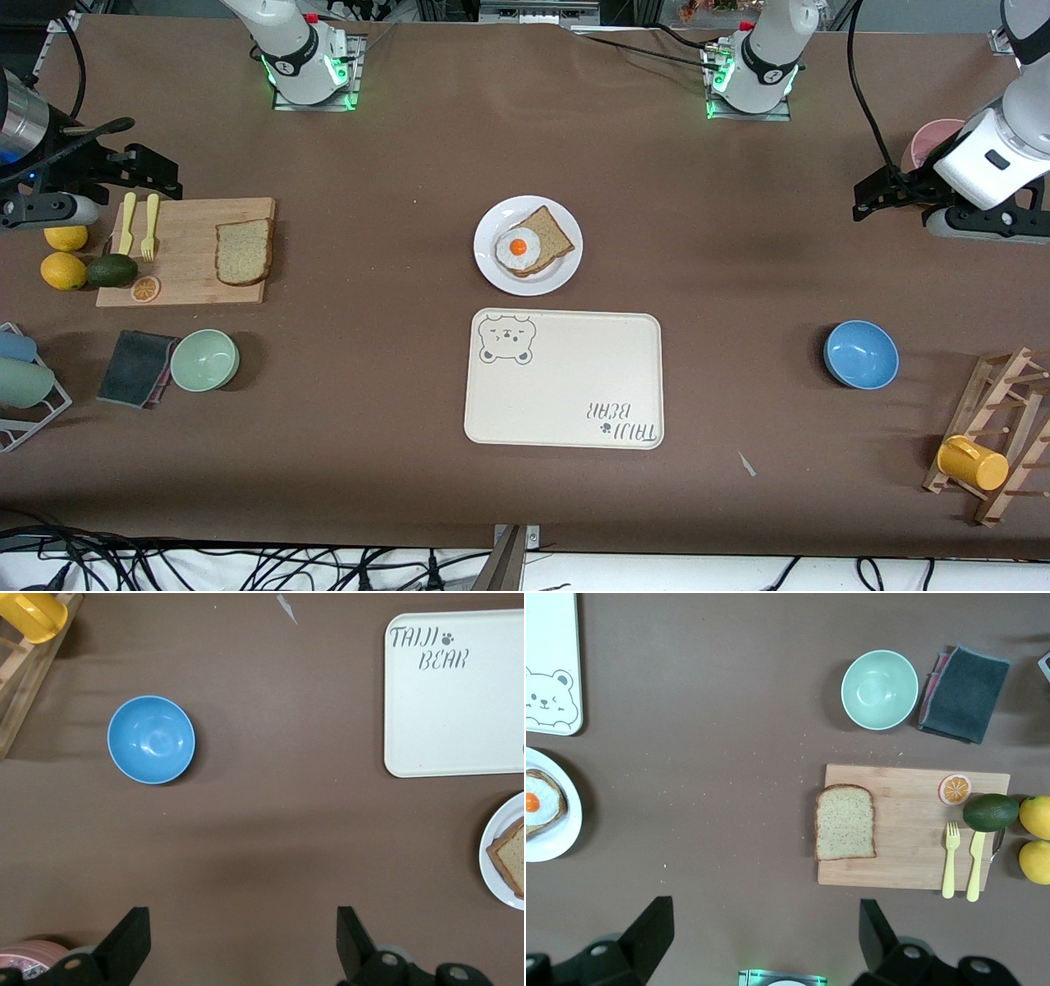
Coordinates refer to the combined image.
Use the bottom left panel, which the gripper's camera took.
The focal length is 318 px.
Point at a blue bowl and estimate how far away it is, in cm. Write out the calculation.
Location: (152, 739)
Edges: (151, 695), (151, 784)
Apparent size = 784 - 695 = 89 px
True size ≈ 13.6 cm
Depth = focal length · true size / apparent size = 318 · 13.6 / 89 = 48.6 cm
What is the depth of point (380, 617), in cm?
51.6
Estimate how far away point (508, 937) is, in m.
0.59
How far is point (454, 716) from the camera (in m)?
0.54
